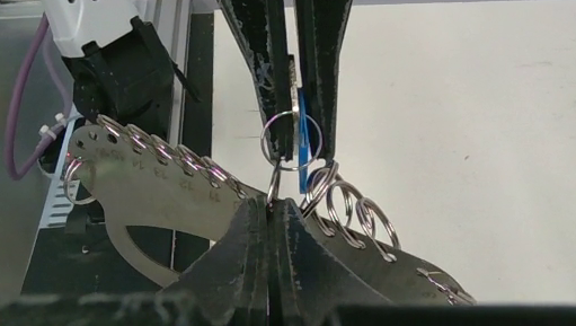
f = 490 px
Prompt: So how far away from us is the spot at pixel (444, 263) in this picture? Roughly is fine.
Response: 45 centimeters.

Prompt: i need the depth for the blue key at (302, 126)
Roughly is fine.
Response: 14 centimeters.

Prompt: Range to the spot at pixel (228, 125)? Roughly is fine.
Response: 56 centimeters.

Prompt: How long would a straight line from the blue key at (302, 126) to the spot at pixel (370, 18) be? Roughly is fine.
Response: 59 centimeters.

